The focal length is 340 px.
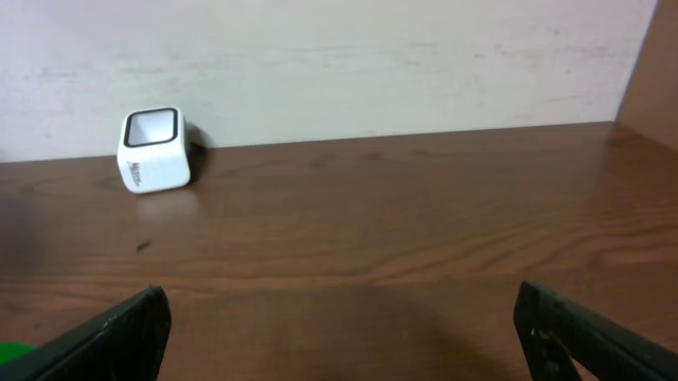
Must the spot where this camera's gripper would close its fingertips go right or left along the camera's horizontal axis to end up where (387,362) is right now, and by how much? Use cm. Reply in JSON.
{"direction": "right", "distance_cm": 3.8}

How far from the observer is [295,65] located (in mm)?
540

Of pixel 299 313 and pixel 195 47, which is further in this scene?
pixel 195 47

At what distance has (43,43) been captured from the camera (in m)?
0.510

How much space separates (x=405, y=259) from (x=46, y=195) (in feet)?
1.682

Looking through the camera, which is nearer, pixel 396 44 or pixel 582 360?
pixel 582 360

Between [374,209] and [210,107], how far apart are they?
33.7 centimetres

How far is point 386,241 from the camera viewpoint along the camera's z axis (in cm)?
36.6

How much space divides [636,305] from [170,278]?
1.359 feet

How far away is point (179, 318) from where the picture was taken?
295 millimetres

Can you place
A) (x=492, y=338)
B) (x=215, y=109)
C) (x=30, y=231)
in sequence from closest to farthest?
(x=492, y=338) → (x=30, y=231) → (x=215, y=109)

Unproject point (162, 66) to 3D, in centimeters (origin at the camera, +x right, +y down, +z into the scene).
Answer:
(-27.0, -19.2, 53.3)

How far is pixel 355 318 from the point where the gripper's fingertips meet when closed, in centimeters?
20.4

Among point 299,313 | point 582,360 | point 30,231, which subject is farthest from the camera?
point 30,231

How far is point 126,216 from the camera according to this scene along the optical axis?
434mm

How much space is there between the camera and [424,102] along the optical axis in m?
0.582

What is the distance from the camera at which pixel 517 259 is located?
333 millimetres

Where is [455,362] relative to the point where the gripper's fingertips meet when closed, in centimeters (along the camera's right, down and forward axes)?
(8.6, 9.0, 15.2)

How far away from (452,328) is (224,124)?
1.568 feet

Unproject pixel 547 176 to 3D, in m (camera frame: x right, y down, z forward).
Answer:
(0.288, -0.018, 0.465)

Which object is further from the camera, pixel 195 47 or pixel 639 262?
pixel 195 47

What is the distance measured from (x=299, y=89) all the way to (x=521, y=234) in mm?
387

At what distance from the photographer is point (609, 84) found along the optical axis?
22.96 inches

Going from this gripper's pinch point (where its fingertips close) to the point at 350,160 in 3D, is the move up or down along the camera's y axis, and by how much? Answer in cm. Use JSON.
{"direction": "up", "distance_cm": 8.0}

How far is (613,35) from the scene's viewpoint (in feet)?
1.777

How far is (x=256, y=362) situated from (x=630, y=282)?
32.7 cm

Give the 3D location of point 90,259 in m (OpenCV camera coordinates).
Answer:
(-0.264, 0.076, 0.366)
